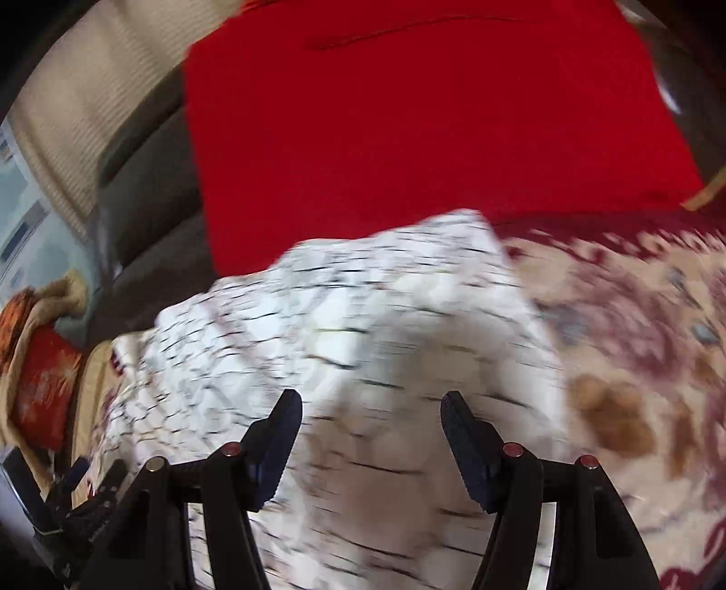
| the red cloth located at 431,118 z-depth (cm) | 27 |
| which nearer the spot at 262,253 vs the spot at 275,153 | spot at 275,153 |
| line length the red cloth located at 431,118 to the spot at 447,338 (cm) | 27 |
